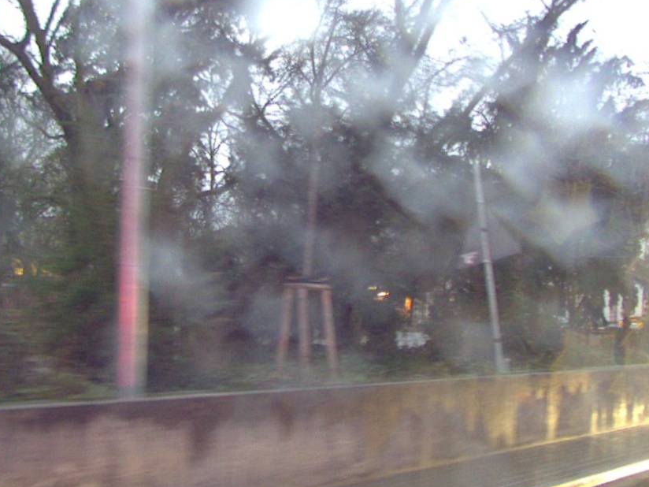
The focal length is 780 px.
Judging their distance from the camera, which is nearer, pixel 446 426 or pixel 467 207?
pixel 446 426

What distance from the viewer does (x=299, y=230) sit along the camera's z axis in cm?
1405

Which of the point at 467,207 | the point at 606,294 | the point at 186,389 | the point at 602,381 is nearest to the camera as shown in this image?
the point at 186,389

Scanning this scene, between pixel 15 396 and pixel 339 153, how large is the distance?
8633 mm

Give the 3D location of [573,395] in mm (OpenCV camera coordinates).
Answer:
(2844, 1716, 9530)

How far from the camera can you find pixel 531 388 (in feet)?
28.6

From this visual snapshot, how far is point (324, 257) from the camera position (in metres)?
13.7

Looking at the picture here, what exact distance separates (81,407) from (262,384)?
12.1 ft

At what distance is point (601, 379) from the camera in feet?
33.5

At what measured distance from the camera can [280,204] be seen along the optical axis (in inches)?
563

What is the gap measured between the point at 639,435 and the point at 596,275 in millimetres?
12628

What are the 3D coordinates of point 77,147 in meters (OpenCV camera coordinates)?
(-2.86, -1.08, 8.87)

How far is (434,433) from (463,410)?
52 cm

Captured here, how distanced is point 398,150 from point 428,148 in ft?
4.89

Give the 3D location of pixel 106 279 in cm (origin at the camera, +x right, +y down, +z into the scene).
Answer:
(-247, 38, 864)

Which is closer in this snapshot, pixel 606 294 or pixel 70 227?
pixel 70 227

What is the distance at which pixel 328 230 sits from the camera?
542 inches

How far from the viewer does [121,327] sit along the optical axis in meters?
8.51

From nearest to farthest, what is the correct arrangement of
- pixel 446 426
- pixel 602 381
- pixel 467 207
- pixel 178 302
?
pixel 446 426 → pixel 178 302 → pixel 602 381 → pixel 467 207

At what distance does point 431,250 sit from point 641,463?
14.6 ft

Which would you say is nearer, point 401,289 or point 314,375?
point 314,375

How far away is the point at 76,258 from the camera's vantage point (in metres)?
9.38

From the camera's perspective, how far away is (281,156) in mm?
14332
